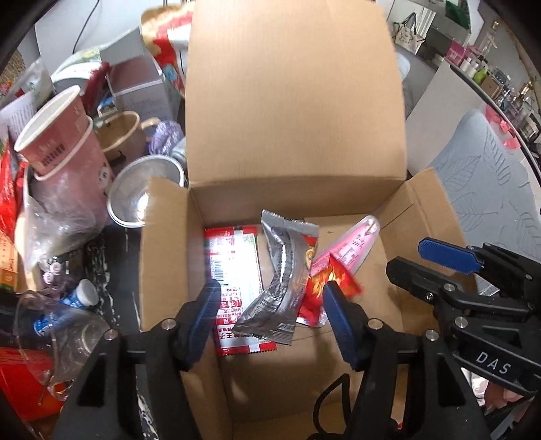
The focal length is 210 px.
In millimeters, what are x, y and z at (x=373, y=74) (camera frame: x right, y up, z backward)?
(107, 160, -150)

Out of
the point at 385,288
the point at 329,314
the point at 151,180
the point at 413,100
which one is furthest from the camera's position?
the point at 413,100

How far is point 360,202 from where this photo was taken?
0.775 feet

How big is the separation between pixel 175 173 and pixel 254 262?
139 millimetres

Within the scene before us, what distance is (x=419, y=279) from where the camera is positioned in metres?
0.105

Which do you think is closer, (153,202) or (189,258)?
(153,202)

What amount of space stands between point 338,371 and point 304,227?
0.548 feet

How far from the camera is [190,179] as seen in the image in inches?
6.16

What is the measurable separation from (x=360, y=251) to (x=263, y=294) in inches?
4.85

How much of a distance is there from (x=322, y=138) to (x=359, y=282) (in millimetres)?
169

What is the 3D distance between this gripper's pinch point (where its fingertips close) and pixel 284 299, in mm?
49

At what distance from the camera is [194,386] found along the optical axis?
0.095m

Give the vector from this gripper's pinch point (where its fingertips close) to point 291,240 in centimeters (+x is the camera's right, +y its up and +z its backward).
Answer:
(2.0, 2.5, -5.5)

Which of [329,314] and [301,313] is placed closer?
[329,314]

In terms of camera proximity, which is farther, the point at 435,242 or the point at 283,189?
the point at 283,189

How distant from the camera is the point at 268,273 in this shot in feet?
0.722

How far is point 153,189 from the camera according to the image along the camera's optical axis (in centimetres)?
12.2

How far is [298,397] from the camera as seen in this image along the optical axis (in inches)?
6.58

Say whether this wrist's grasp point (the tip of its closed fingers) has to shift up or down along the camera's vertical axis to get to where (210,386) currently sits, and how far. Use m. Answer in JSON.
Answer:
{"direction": "down", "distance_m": 0.084}

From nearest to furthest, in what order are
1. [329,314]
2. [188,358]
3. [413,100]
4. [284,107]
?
[188,358], [329,314], [284,107], [413,100]

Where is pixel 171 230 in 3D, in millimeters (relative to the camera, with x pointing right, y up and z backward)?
(-65, -1, -129)

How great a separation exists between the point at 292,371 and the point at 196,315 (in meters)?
0.157

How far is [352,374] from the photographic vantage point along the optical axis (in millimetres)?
182

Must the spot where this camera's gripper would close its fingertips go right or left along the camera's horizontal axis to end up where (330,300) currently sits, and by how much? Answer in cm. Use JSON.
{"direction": "right", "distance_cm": 3.3}

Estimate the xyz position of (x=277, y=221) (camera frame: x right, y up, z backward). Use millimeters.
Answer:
(7, 7, -195)

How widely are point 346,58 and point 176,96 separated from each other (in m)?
0.250

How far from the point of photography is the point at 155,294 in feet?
0.331
